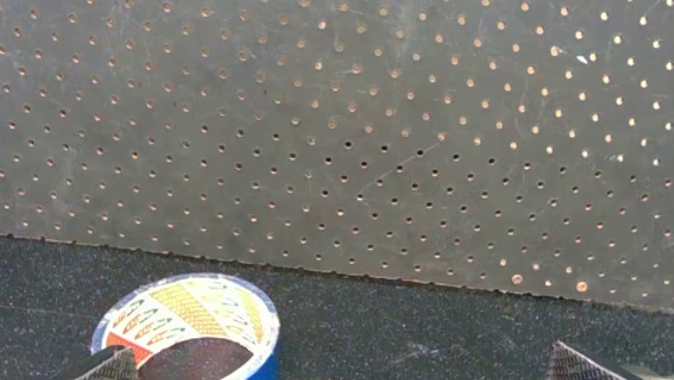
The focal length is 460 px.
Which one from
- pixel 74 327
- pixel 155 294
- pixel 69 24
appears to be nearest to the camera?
pixel 155 294

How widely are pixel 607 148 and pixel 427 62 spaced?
0.465ft

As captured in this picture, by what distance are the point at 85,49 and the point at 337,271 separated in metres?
0.239

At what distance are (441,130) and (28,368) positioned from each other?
296 mm

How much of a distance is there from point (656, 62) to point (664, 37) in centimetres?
1.6

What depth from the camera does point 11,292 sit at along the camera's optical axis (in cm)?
31.4

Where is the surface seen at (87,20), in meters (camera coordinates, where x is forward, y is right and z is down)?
(0.312, -0.167, -0.113)

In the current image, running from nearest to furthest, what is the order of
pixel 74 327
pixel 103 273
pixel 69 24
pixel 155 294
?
pixel 155 294, pixel 74 327, pixel 69 24, pixel 103 273

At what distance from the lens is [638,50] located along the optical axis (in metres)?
0.299

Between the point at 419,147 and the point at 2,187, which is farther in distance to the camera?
the point at 2,187

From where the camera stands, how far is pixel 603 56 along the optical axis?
0.301 meters

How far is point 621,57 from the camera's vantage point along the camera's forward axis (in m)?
0.301

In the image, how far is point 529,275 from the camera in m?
0.351

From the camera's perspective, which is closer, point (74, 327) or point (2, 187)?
point (74, 327)

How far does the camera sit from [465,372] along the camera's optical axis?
28.3 centimetres

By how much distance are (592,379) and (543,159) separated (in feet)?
0.884

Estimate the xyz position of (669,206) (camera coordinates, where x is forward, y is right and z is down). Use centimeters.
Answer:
(32.8, 24.3, 1.2)

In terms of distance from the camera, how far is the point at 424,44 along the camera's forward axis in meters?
0.304

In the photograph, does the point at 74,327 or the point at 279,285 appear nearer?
the point at 74,327

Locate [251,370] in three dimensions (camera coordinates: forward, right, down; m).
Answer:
(0.222, -0.042, 0.089)

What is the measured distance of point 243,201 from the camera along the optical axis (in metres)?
0.346

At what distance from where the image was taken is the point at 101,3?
1.012ft

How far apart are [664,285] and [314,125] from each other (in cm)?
29.7
